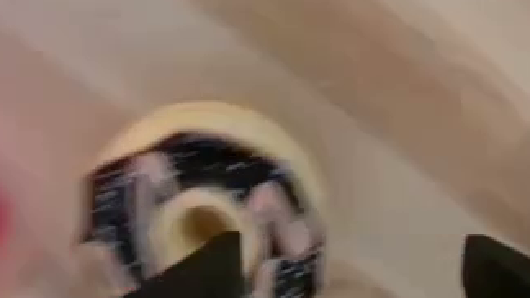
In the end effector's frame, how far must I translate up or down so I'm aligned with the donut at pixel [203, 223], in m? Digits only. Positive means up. -0.020
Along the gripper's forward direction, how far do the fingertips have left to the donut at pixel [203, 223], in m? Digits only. 0.055
